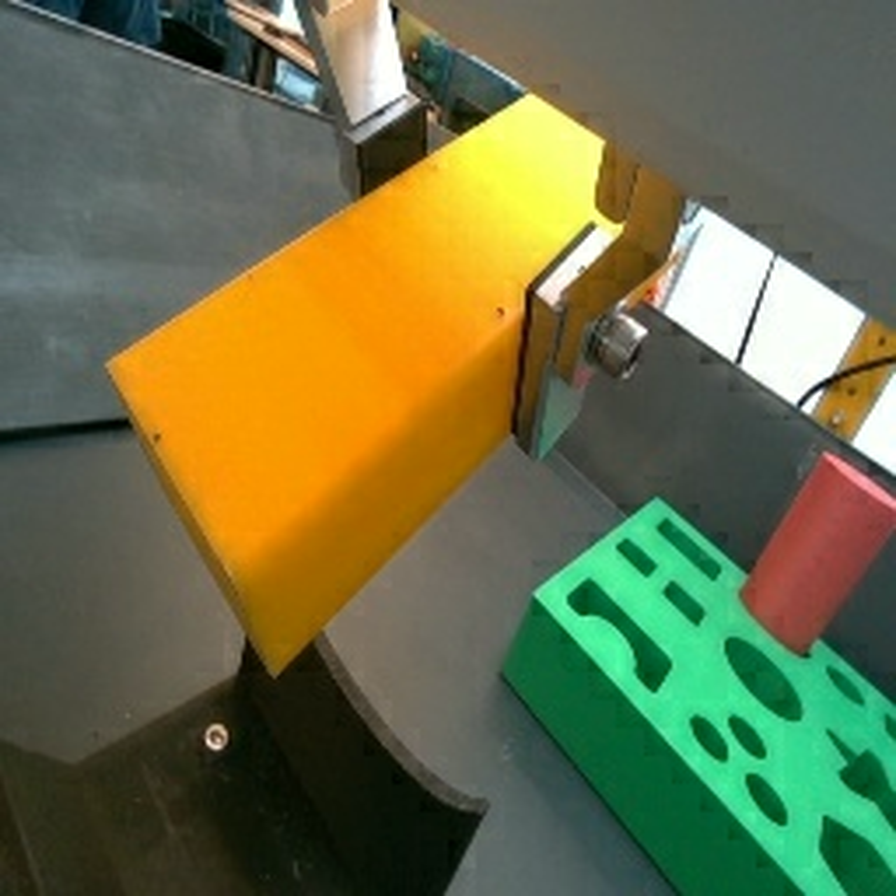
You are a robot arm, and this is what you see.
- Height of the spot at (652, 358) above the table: 10.9 centimeters
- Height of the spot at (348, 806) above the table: 2.6 centimeters
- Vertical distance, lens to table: 22.0 centimeters
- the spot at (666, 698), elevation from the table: 5.0 centimeters
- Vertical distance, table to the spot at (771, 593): 6.8 centimeters
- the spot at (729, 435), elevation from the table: 9.8 centimeters
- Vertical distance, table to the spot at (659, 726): 4.9 centimeters
